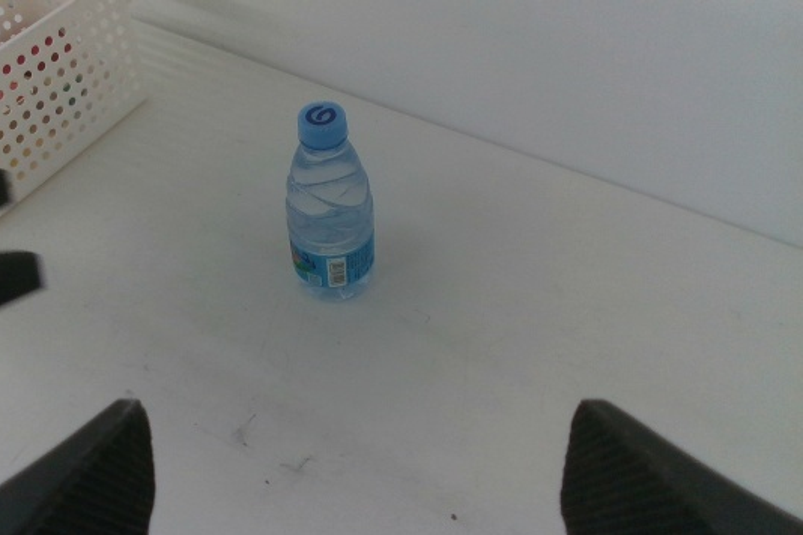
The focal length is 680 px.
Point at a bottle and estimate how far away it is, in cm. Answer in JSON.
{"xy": [330, 203], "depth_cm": 45.8}
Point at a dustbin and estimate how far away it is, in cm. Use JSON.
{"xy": [66, 68], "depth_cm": 60.7}
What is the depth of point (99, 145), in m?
0.686
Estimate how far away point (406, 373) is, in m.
0.514
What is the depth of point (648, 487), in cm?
9.1
